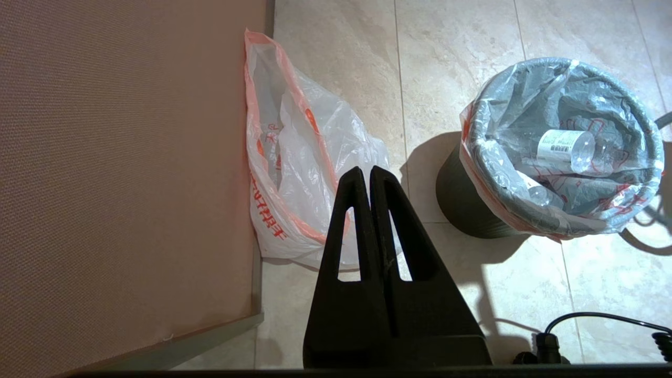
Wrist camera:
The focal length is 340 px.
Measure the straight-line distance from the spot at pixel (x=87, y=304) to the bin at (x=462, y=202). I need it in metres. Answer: approx. 0.546 metres
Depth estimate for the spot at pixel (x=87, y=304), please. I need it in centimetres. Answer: approx. 20.4 centimetres
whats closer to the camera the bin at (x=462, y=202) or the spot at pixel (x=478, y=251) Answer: the bin at (x=462, y=202)
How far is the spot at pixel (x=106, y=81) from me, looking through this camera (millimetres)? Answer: approx. 217 millimetres
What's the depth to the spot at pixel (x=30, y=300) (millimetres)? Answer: approx. 167 millimetres
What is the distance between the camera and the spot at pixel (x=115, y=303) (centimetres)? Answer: approx. 22.7 centimetres
